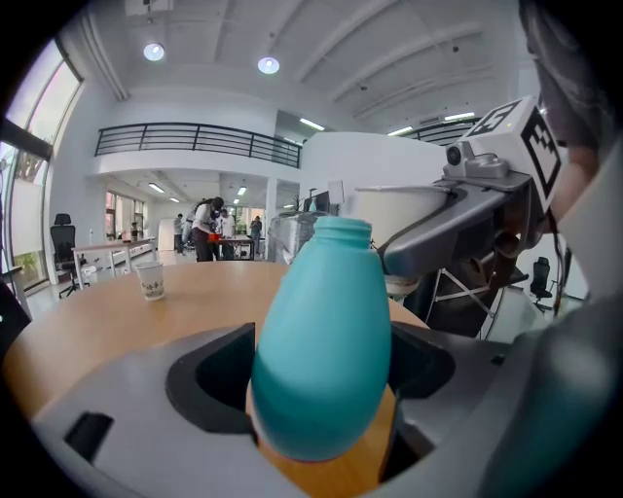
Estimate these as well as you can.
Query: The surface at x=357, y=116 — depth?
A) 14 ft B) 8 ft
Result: A)
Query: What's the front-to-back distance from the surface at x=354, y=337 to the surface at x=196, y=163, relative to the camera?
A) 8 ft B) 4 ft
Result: A)
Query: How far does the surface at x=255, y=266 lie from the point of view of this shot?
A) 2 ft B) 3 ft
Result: A)
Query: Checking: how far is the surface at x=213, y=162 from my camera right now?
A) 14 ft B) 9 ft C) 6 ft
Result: B)
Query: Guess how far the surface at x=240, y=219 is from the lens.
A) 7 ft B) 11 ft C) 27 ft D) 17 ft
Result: D)
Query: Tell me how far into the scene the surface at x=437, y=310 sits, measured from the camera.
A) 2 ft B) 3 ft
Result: B)
